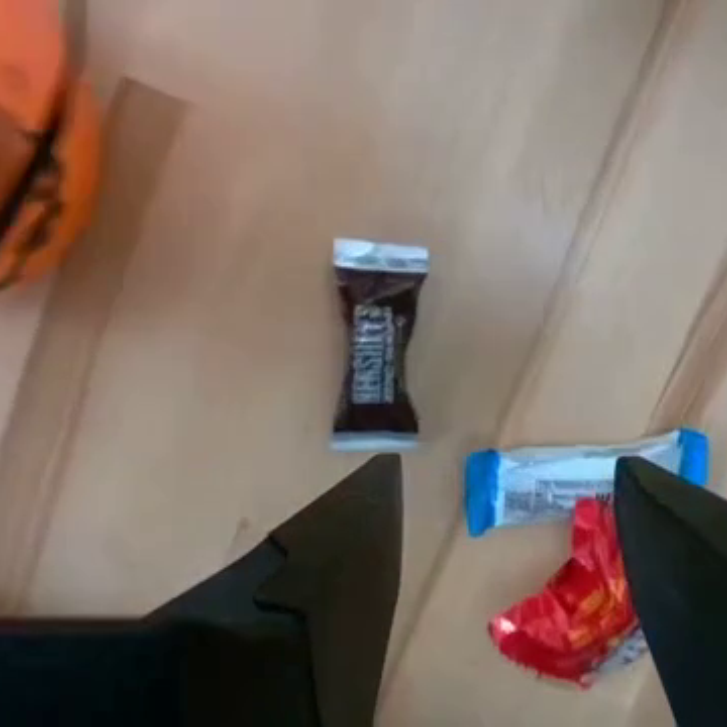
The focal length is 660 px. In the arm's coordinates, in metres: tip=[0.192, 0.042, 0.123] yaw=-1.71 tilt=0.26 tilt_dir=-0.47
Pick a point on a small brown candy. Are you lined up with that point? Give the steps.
Small brown candy: at (376, 364)
Going straight down, the gripper lands at: (450, 385)
Offset right in the image ≈ -0.027 m
Offset up in the image ≈ 0.009 m
Image right, in the arm's axes = (cos(yaw), sin(yaw)) = (cos(-1.71), sin(-1.71)) = (-0.139, -0.990)
Image up, in the arm's axes = (-sin(yaw), cos(yaw)) = (0.990, -0.139)
Move = offset right × image right + offset up × image up = -0.027 × (-0.139, -0.990) + 0.009 × (0.990, -0.139) = (0.013, 0.025) m
New position = tip + move = (0.192, 0.042) + (0.013, 0.025) = (0.205, 0.067) m
Length of the move = √(0.013² + 0.025²) = 0.028 m
Lined up (within 0.02 m)? 0.028 ≥ 0.02, so no
